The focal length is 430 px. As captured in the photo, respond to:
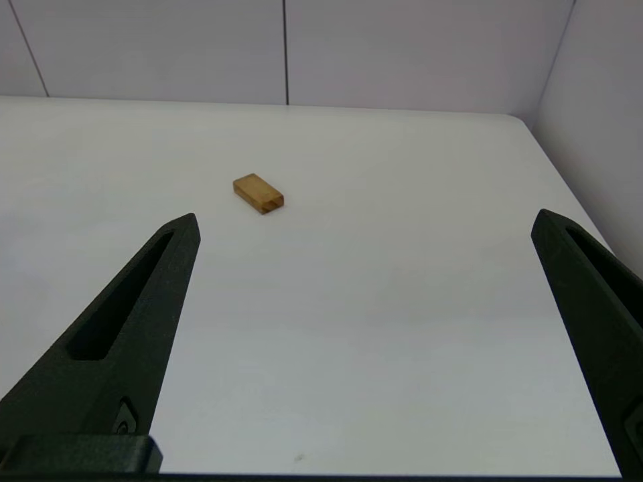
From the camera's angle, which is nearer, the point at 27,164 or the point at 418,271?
the point at 418,271

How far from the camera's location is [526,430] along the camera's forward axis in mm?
259

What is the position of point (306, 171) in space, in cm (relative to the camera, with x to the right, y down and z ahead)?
(-1.7, -8.1, 50.5)

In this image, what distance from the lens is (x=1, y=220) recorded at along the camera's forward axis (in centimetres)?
42.4

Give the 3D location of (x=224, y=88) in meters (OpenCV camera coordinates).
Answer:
(-0.145, -0.229, 0.648)

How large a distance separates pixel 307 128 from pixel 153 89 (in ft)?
0.828

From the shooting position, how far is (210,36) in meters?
0.602

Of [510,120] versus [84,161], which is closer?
[84,161]

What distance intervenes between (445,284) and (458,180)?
7.11 inches

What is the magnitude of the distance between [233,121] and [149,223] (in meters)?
0.253

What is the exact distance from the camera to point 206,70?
24.94 inches

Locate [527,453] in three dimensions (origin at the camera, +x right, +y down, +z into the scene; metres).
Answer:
(0.119, 0.123, 0.248)

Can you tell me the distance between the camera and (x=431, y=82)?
0.624 metres

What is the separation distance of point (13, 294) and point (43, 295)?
2.5cm

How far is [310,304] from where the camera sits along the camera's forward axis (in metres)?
0.340

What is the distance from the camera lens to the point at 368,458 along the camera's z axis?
9.64 inches

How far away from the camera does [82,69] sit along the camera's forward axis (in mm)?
641

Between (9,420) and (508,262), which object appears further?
(508,262)

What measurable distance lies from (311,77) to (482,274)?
1.329 ft

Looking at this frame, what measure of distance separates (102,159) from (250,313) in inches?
12.73

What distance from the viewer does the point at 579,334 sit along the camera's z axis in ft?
0.317

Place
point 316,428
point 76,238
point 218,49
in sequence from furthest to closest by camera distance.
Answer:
point 218,49 > point 76,238 > point 316,428

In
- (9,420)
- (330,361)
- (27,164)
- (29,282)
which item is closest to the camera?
(9,420)
